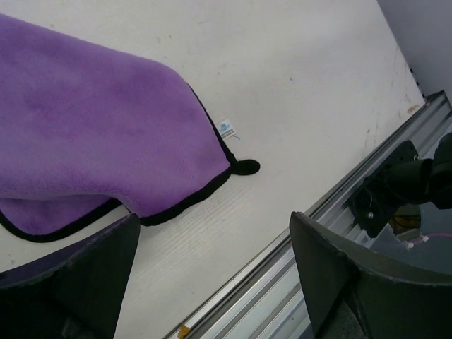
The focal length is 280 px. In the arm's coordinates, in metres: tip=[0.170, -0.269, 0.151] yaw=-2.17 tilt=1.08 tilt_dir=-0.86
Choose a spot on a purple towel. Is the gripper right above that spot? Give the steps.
Purple towel: at (106, 130)
Where the gripper would land: (176, 219)
Offset right in the image ≈ -0.056 m
Offset up in the image ≈ 0.078 m
Image right, in the arm's axes = (cos(yaw), sin(yaw)) = (cos(-2.17), sin(-2.17)) = (-0.564, -0.826)
Image up, in the arm's axes = (-sin(yaw), cos(yaw)) = (0.826, -0.564)
Move = offset right × image right + offset up × image up = -0.056 × (-0.564, -0.826) + 0.078 × (0.826, -0.564) = (0.096, 0.002) m
Target = tip + move = (0.170, -0.269) + (0.096, 0.002) = (0.266, -0.267) m
Length of the move = √(0.096² + 0.002²) = 0.096 m
Lined up (within 0.02 m)? 0.096 ≥ 0.02, so no
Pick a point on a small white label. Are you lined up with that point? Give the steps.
Small white label: at (227, 131)
Where the gripper would land: (176, 219)
Offset right in the image ≈ 0.074 m
Offset up in the image ≈ 0.104 m
Image right, in the arm's axes = (cos(yaw), sin(yaw)) = (cos(-2.17), sin(-2.17)) = (-0.564, -0.826)
Image up, in the arm's axes = (-sin(yaw), cos(yaw)) = (0.826, -0.564)
Move = offset right × image right + offset up × image up = 0.074 × (-0.564, -0.826) + 0.104 × (0.826, -0.564) = (0.044, -0.120) m
Target = tip + move = (0.170, -0.269) + (0.044, -0.120) = (0.214, -0.389) m
Length of the move = √(0.044² + (-0.120)²) = 0.128 m
Lined up (within 0.02 m)? 0.128 ≥ 0.02, so no
